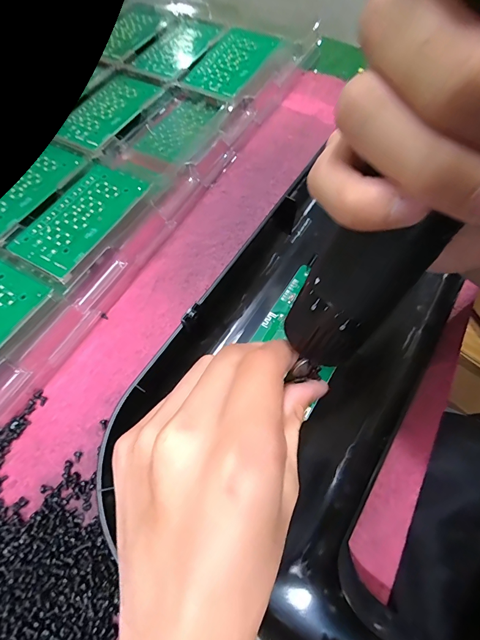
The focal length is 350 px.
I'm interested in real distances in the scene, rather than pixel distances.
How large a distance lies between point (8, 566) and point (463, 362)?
1.909 feet

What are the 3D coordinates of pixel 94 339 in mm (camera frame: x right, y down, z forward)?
(-107, 15, 259)

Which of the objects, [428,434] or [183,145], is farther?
[183,145]

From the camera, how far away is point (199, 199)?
31.8 cm

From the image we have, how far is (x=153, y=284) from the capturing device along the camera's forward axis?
0.923 feet

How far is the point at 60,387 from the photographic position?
0.245 metres

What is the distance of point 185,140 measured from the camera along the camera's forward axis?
1.102ft

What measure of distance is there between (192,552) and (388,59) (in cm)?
14.8

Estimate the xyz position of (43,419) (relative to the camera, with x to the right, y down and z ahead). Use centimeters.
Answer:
(-13.1, 6.6, 23.5)

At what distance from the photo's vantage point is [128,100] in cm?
34.7

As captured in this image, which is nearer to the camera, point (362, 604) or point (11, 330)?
point (362, 604)

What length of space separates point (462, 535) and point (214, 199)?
37.2 cm

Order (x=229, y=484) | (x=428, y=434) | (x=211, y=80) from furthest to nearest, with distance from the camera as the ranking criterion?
(x=211, y=80), (x=428, y=434), (x=229, y=484)

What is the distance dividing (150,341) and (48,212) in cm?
13.7

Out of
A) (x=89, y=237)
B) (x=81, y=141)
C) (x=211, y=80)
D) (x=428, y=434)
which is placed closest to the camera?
(x=428, y=434)

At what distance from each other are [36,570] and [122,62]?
44.7 centimetres

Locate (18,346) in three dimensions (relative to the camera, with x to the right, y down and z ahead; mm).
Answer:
(-150, 18, 239)

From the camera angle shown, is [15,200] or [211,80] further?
[211,80]

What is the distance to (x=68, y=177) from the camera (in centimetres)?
30.2

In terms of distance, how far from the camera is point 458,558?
0.966 feet

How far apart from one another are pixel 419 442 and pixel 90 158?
0.343 metres

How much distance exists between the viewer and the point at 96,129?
0.326 metres

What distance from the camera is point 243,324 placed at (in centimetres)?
25.9
